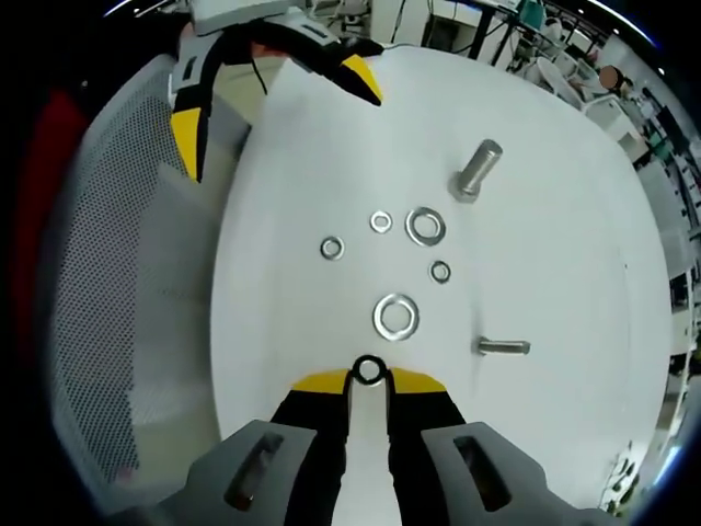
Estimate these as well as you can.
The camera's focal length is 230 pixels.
1. closest to cam between point 355,119 and point 216,273?
Point 216,273.
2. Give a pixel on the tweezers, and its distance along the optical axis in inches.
I can't spot any tweezers.
